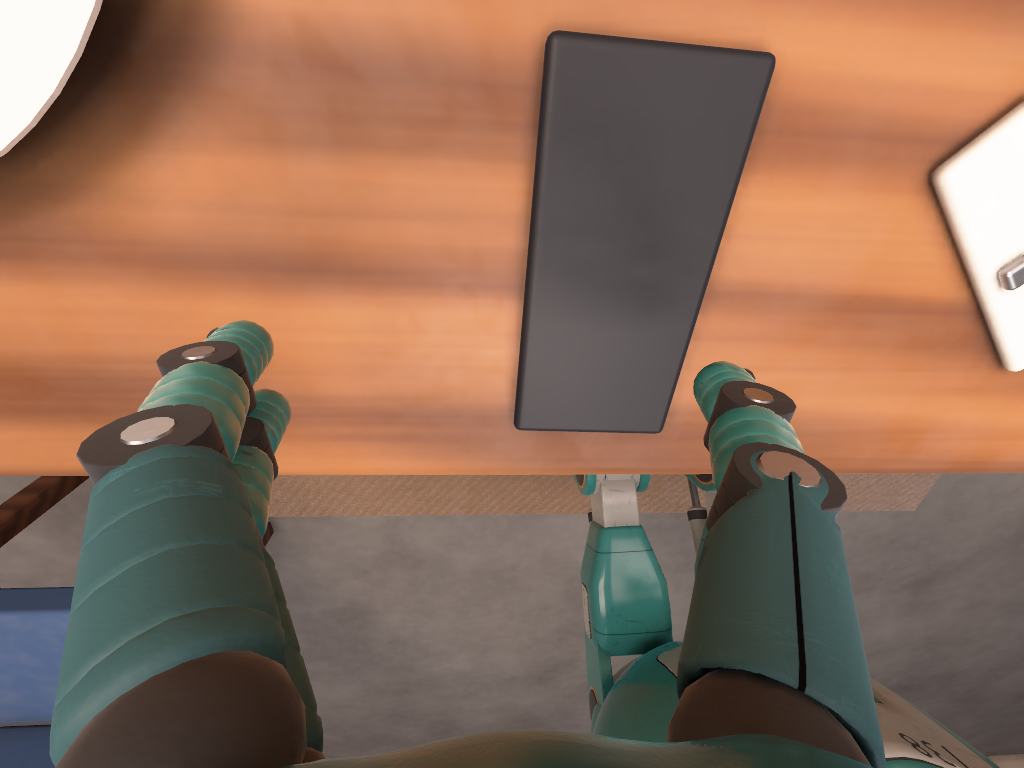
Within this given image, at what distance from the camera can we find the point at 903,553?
1462mm

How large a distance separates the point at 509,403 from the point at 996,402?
0.891 feet

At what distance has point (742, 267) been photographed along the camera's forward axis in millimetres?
175

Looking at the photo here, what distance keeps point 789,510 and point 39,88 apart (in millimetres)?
222

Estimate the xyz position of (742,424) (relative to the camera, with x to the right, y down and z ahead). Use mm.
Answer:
(56, 10, 96)

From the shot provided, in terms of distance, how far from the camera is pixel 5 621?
641mm

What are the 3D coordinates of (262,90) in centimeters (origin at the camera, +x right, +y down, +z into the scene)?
(-8.6, -10.1, 13.6)

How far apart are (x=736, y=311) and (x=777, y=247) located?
0.030 metres

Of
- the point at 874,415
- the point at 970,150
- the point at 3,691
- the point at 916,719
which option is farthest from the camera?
the point at 3,691

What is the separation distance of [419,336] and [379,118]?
0.277ft

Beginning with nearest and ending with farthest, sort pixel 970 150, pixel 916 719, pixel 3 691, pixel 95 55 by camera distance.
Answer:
pixel 95 55
pixel 970 150
pixel 916 719
pixel 3 691

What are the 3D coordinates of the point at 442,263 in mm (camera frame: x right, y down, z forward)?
(-30, -51, 168)

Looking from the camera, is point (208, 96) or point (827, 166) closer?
point (208, 96)

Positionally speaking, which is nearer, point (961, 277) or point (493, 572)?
point (961, 277)

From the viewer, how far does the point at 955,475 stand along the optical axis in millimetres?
1275

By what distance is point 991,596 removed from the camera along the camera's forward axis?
5.365 ft

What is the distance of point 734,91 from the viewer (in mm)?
137

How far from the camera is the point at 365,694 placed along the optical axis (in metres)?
1.762

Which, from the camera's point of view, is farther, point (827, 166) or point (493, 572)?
point (493, 572)

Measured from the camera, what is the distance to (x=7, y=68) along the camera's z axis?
4.50 inches

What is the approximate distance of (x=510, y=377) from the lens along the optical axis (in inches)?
7.72

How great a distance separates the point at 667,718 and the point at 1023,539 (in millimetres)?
2071

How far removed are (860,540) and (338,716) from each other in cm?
233.0
